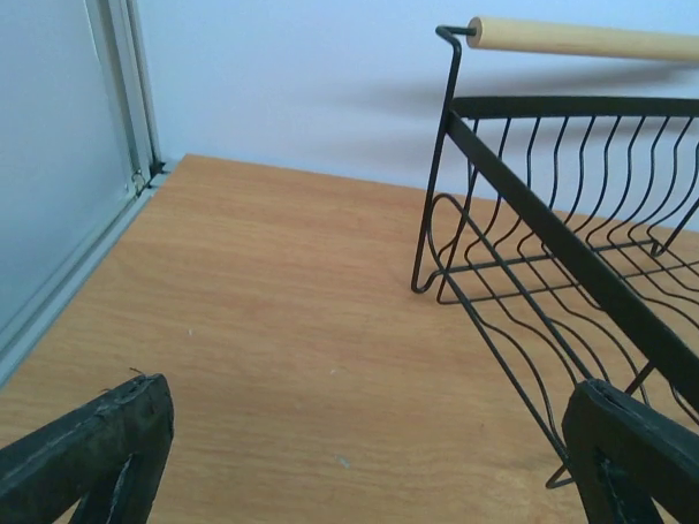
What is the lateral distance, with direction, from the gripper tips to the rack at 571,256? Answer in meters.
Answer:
0.085 meters to the right or so.
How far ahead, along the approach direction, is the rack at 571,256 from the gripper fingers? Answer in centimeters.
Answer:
Approx. 9.9 centimeters.
